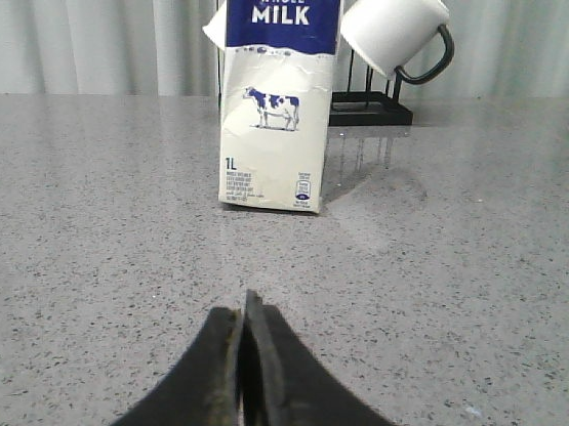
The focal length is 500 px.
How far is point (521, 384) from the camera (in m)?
0.209
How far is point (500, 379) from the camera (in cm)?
21.2
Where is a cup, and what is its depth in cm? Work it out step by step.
Pixel: (388, 31)
Edge pixels: (349, 42), (452, 42)
Size in pixels = 452 - 349 = 103 px
True size ≈ 10.6 cm
Distance from the camera = focal length · true size / size in pixels = 500 · 10.6 / 103 = 51.5 cm
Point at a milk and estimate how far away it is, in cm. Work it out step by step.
Pixel: (280, 41)
Edge pixels: (221, 100), (329, 106)
Size in pixels = √((329 - 221)² + (106 - 100)²) = 108 px
True size ≈ 7.1 cm
Distance from the camera = focal length · true size / size in pixels = 500 · 7.1 / 108 = 32.9 cm
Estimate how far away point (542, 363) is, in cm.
22.1
